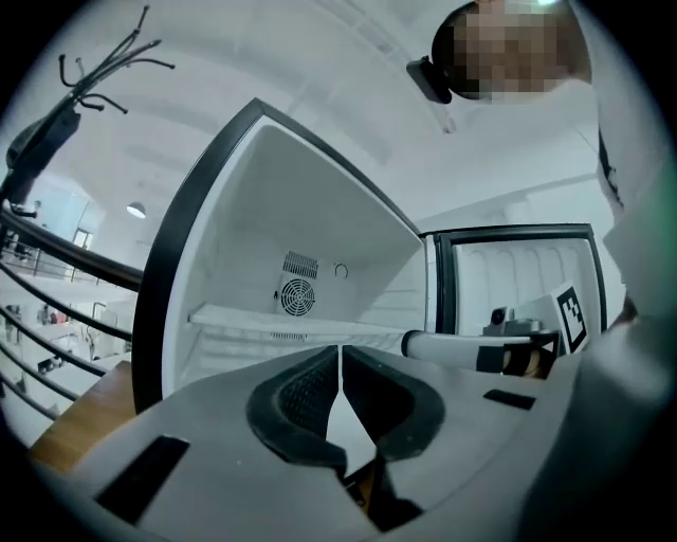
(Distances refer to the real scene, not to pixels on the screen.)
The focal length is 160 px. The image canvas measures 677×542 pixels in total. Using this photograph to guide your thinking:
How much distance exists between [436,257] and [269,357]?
0.430m

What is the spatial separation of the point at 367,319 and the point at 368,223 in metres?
0.261

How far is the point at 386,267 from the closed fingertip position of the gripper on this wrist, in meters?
0.341

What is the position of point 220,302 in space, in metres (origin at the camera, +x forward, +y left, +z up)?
(0.258, 0.223, -0.058)

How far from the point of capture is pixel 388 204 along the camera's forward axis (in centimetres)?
27.5

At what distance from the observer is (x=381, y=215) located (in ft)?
0.920

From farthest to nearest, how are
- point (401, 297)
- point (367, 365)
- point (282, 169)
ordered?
point (401, 297) > point (282, 169) > point (367, 365)

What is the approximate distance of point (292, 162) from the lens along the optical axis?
7.17 inches

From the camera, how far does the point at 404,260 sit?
391mm

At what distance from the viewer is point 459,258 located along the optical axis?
0.328 metres

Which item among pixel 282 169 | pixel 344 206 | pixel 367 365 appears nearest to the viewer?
pixel 367 365

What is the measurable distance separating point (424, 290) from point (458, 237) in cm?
15.8

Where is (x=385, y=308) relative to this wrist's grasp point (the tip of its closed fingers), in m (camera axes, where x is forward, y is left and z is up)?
(0.293, -0.114, -0.045)

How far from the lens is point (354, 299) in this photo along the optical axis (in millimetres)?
469

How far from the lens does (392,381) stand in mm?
60

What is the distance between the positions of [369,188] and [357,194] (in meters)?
0.025

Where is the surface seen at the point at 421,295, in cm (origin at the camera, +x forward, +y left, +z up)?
(34.7, -19.2, -5.8)

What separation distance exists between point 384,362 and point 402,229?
0.973ft

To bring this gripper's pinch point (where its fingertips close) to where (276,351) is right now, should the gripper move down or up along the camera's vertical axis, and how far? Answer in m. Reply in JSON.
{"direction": "down", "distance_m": 0.118}

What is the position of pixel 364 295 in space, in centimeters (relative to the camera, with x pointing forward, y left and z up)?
(45.2, -7.3, -7.1)

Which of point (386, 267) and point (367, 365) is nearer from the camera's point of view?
point (367, 365)

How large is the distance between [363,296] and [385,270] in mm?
99

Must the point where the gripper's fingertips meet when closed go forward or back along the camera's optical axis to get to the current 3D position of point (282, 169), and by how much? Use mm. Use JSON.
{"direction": "forward", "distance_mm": 81}

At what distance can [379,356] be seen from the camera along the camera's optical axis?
0.286 ft

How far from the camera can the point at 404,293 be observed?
0.376m

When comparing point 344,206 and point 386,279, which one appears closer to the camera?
point 344,206

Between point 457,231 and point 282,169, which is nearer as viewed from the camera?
point 282,169
